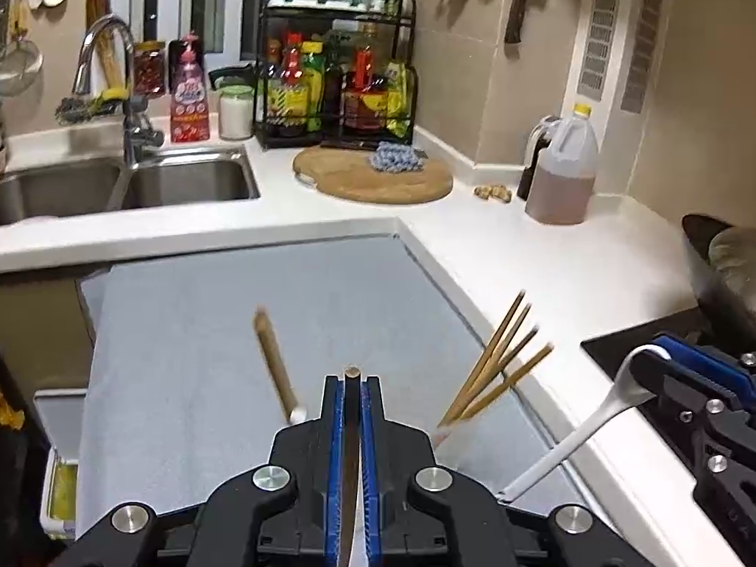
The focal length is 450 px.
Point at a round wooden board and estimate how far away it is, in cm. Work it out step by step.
Pixel: (342, 174)
Opposite edges: (294, 170), (452, 184)
Size in the image = √((452 − 294)² + (184 − 170)²) = 159 px
Actual size ≈ 34.0 cm
Distance from the camera = focal length × actual size ÷ size in the image = 450 × 34.0 ÷ 159 = 96.2 cm
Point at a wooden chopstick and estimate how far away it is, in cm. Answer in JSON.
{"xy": [461, 400], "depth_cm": 33.3}
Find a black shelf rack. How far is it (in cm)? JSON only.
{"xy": [330, 127], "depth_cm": 115.5}
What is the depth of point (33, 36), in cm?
84.8
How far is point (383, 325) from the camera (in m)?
0.623
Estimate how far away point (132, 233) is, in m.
0.688
